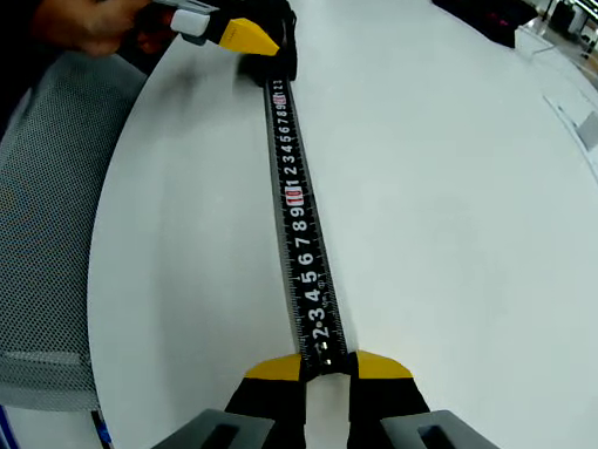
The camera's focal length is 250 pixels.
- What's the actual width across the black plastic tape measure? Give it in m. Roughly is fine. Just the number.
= 0.02
